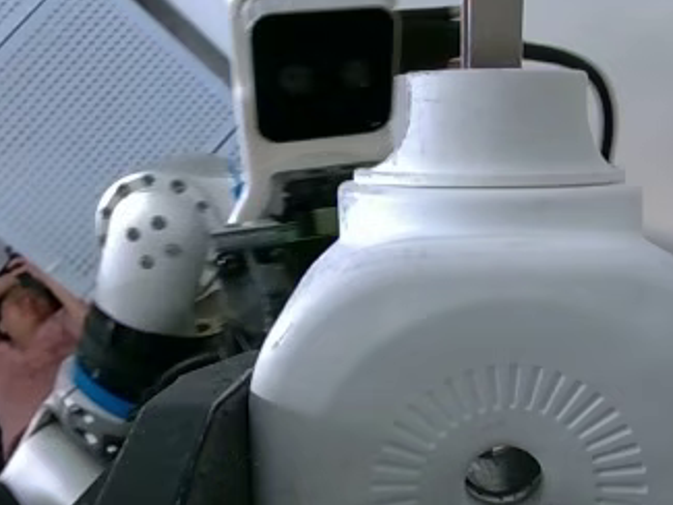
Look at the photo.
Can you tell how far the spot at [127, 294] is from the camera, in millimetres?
Approximately 337 millimetres.
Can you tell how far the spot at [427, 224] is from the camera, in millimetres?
Approximately 89 millimetres.
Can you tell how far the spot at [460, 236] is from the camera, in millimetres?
Approximately 86 millimetres.
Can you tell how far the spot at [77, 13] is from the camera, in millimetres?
Approximately 1430 millimetres.
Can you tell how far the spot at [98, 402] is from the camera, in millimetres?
Approximately 355 millimetres.
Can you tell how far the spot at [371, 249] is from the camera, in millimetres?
Approximately 87 millimetres.
